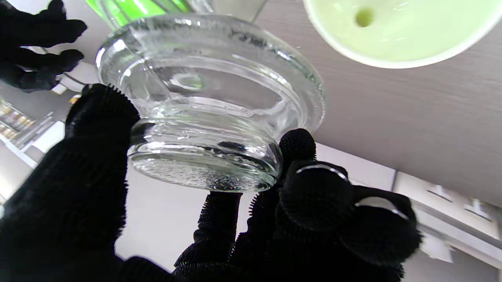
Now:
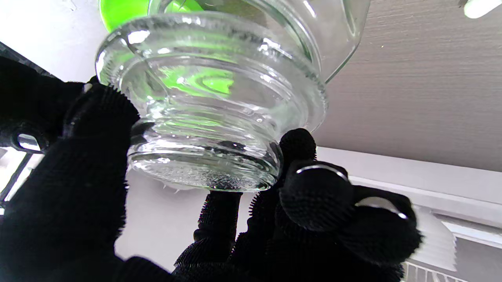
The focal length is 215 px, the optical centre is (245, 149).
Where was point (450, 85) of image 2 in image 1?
[342, 86]
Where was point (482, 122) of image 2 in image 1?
[363, 119]
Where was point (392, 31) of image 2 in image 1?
[304, 34]
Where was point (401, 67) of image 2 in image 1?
[311, 64]
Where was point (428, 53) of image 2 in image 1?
[327, 57]
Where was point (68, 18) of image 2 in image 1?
out of view
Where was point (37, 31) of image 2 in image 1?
out of view
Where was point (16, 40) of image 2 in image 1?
out of view
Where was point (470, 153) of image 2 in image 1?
[358, 143]
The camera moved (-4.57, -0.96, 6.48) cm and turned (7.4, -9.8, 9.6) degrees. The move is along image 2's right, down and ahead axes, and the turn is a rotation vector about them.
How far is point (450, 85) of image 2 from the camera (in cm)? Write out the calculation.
In image 1: (342, 86)
Lens distortion: small
Without the rotation = (342, 86) rotated by (-7.4, 9.8, -9.6) degrees = (375, 92)
Shift in x = 375 - 450 = -75 px
Pixels from centre = 375 - 245 = 130 px
Depth = (focal length * move right - pixels from centre * move ahead) / shift = (215 * (-4.57) - 130 * 6.48) / (-75) = (-982.55 - 842.4) / (-75) = -1824.95 / (-75) = 24.3 cm
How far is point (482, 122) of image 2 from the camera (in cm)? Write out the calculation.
In image 1: (363, 119)
Lens distortion: too large to triangulate
Estimated depth ≈ 26.0 cm
